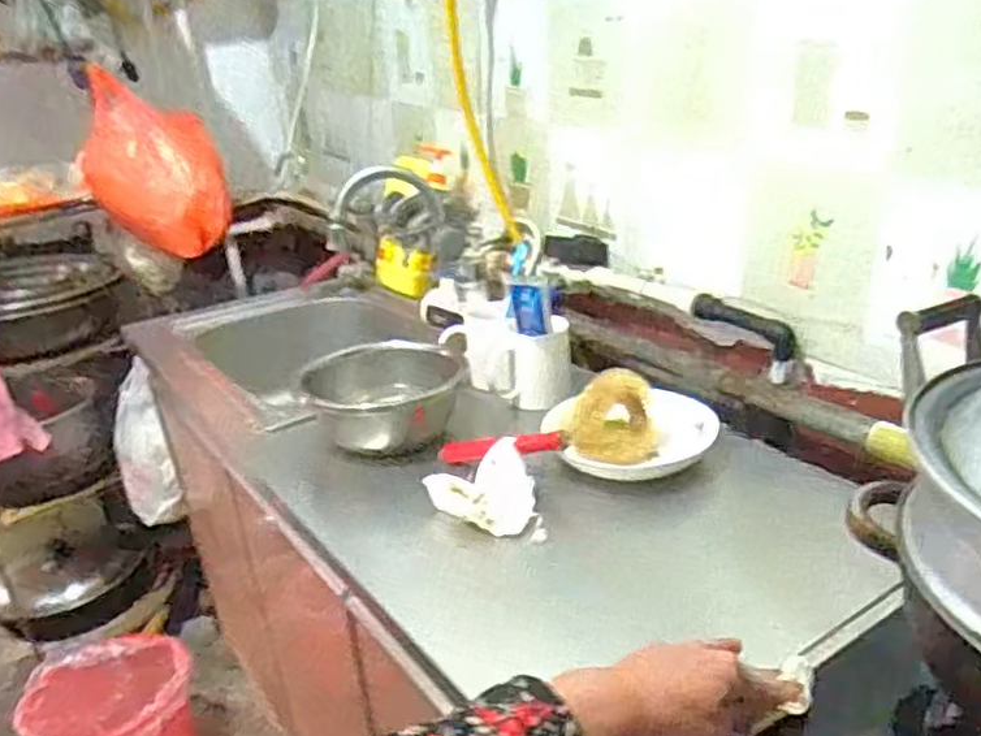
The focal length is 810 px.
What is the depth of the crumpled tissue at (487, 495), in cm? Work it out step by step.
Opposite edges: (435, 508), (526, 463)
True span ~ 9.6 cm
Span in pixels = sqrt((526 - 435)**2 + (508 - 463)**2) = 102 px
Depth = focal length * true span / span in pixels = 810 * 9.6 / 102 = 76.2 cm
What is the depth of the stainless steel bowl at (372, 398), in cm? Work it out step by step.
Opposite edges: (297, 378), (464, 378)
True span ~ 19.2 cm
Span in pixels = 464 - 297 = 167 px
Depth = focal length * true span / span in pixels = 810 * 19.2 / 167 = 93.1 cm
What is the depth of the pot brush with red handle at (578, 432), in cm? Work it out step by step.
Opposite edges: (441, 446), (658, 445)
True span ~ 22.2 cm
Span in pixels = sqrt((658 - 441)**2 + (446 - 445)**2) = 217 px
Depth = focal length * true span / span in pixels = 810 * 22.2 / 217 = 82.9 cm
